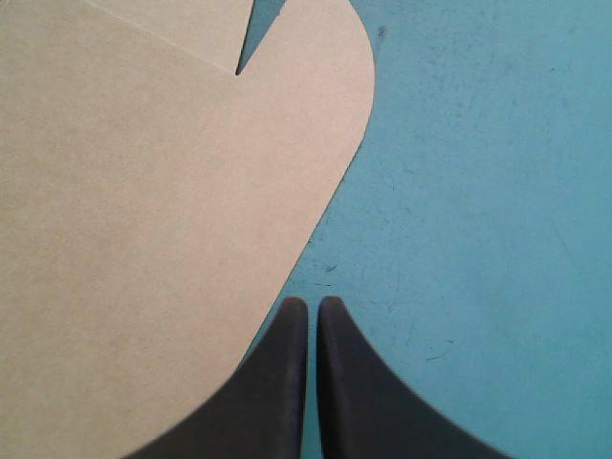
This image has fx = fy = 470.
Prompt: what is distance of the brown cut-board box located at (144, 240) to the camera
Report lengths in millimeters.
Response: approx. 293 millimeters

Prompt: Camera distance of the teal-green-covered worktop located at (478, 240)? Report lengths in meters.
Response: approx. 0.322 meters

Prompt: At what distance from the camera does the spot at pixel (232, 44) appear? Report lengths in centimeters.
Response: approx. 34.5 centimeters

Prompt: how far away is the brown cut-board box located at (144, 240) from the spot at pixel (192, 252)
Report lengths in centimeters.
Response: approx. 3.1 centimeters

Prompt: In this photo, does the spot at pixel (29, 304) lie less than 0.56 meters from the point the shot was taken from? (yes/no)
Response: yes

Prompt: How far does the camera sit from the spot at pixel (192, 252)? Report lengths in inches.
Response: approx. 11.5 inches

